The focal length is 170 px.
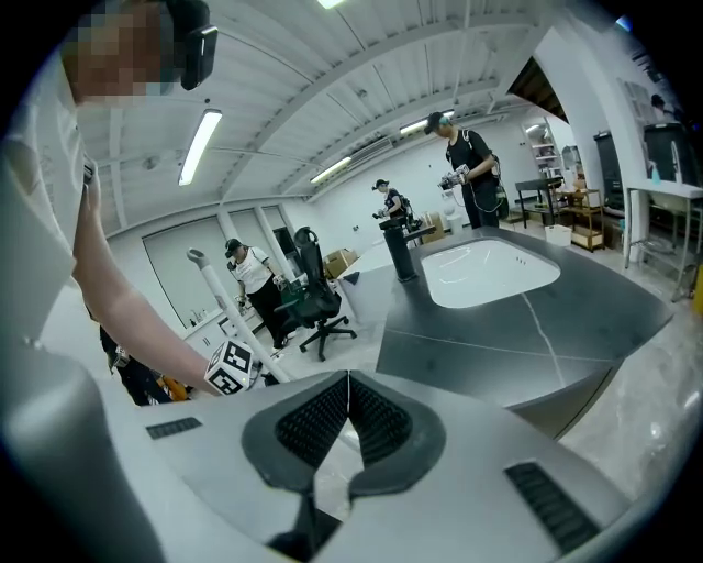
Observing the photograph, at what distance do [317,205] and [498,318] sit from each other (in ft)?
17.59

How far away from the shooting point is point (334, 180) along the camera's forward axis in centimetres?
406.4

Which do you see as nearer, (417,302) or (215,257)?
(417,302)

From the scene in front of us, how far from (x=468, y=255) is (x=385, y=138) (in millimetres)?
4004

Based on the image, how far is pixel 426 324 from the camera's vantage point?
27.0cm

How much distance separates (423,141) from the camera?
2988 millimetres

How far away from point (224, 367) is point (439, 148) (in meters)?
5.07

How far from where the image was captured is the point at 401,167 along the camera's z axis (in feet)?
11.72

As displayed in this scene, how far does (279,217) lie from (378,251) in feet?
10.72

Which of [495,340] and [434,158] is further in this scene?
[434,158]

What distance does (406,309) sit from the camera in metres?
0.34

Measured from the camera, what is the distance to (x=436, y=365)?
190 mm

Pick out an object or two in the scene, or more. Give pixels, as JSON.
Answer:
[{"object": "office chair", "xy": [312, 296]}, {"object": "white sink", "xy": [488, 275]}, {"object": "broom handle", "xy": [225, 304]}]

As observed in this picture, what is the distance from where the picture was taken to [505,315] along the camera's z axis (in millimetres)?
200

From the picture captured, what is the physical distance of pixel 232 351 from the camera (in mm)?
252

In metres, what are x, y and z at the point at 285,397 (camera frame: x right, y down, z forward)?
(-0.034, 0.055, 0.071)

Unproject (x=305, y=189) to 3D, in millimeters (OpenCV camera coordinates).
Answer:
(-1335, -2787, 4231)

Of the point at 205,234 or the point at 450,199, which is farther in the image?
the point at 450,199
